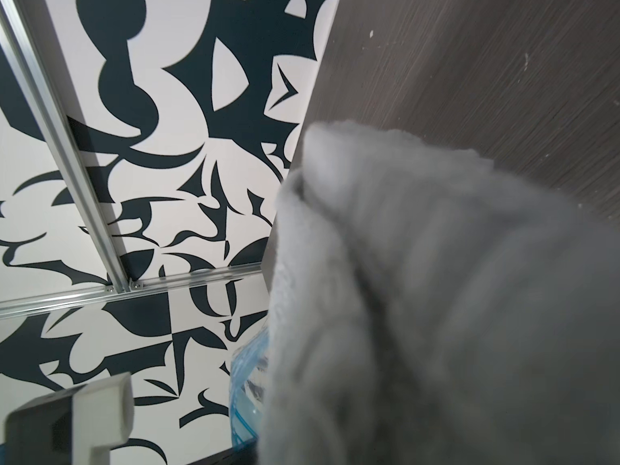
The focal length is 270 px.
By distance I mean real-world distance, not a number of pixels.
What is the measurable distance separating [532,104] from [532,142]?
27 mm

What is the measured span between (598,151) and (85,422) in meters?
0.333

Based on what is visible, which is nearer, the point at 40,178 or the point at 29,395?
the point at 40,178

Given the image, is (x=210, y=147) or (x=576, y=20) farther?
(x=210, y=147)

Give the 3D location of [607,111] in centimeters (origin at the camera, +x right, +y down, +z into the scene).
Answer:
(19.3, -7.3, 16.5)

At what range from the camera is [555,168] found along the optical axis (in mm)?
192

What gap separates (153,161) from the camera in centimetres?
56.6

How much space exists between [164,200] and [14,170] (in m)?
0.232

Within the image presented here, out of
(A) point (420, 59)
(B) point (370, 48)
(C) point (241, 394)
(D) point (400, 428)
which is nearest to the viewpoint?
(D) point (400, 428)

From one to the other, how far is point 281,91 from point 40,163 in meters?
0.438

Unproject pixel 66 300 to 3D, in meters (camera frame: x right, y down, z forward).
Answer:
(-0.646, 0.170, 0.757)

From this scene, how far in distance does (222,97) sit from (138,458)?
75.0 cm

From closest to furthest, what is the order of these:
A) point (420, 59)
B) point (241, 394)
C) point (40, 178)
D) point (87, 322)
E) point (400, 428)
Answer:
1. point (400, 428)
2. point (241, 394)
3. point (420, 59)
4. point (40, 178)
5. point (87, 322)

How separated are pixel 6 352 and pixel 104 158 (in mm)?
531

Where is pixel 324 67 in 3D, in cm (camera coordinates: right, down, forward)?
(2.6, -26.5, 46.7)

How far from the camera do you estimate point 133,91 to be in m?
0.463

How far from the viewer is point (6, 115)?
429mm

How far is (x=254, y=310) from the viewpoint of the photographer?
2.958 feet

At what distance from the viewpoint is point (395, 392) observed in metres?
0.090

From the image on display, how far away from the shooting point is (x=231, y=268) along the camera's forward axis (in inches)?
36.91

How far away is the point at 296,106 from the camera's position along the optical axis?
0.569 meters

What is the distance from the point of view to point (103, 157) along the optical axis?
52.7 cm

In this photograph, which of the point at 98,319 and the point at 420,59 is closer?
the point at 420,59
